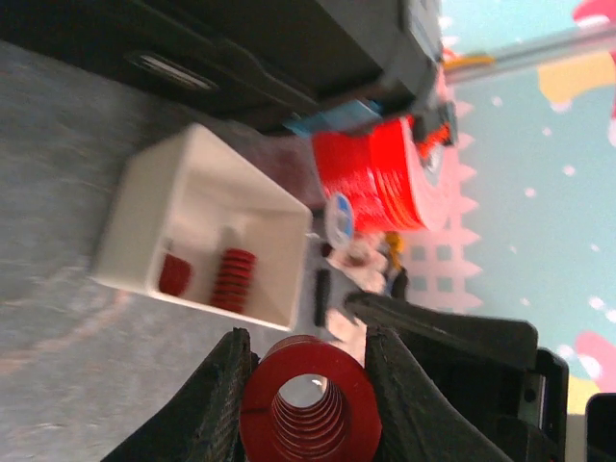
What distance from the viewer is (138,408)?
0.26m

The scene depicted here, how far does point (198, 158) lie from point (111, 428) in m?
0.19

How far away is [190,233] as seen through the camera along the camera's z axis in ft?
1.01

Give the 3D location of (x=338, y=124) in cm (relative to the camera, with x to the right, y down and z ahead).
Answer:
(2.1, -9.6, 32.6)

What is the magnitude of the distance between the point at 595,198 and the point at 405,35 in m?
0.53

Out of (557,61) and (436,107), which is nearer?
(436,107)

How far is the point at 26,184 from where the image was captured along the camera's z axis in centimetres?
21.4

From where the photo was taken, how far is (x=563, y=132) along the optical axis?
24.94 inches

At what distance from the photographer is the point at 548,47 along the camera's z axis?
2.051 ft

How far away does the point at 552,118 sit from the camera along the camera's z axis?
64.1 centimetres

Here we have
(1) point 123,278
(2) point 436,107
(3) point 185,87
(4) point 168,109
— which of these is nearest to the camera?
(1) point 123,278

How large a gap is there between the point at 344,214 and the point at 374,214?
0.335 ft

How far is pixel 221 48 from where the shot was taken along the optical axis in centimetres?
20.7

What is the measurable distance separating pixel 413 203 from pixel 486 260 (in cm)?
31.2

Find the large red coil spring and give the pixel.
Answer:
(307, 409)

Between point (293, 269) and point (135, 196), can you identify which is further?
point (293, 269)

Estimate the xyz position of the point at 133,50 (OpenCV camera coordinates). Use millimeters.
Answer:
(-105, -107, 215)

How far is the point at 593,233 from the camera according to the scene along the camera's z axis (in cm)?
61.7
